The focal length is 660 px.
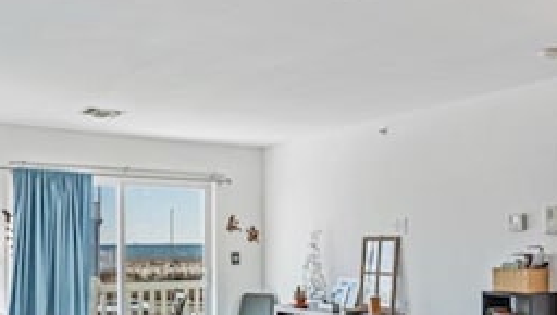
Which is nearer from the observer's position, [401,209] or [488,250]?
[488,250]

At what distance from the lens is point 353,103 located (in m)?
5.29

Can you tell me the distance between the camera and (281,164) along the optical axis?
7.53 meters

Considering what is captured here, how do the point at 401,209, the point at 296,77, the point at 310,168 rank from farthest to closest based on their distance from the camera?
the point at 310,168 → the point at 401,209 → the point at 296,77

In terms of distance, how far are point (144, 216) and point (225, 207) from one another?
857 millimetres

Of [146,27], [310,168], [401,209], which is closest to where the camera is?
[146,27]

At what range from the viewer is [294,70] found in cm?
436

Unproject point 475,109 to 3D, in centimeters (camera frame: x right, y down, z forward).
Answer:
(150, -37, 487)

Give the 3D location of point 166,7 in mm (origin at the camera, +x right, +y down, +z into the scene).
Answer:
(-481, -673, 3298)

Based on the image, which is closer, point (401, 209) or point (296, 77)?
point (296, 77)

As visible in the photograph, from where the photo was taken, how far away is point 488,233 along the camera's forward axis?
462 centimetres

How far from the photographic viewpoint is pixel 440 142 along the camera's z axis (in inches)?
204

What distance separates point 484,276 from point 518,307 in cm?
56

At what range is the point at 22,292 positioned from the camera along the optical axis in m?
6.39

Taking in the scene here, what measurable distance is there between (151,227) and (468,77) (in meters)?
4.15

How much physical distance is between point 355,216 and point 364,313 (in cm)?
101

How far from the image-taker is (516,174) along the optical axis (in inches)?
174

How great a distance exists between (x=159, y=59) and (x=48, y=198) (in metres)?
2.96

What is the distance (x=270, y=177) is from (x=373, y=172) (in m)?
1.98

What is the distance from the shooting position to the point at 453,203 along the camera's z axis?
500 centimetres

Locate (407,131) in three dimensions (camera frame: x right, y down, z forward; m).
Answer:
(1.12, -0.22, 5.58)

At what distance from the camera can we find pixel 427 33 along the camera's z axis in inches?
136

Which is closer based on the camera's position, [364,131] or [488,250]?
[488,250]
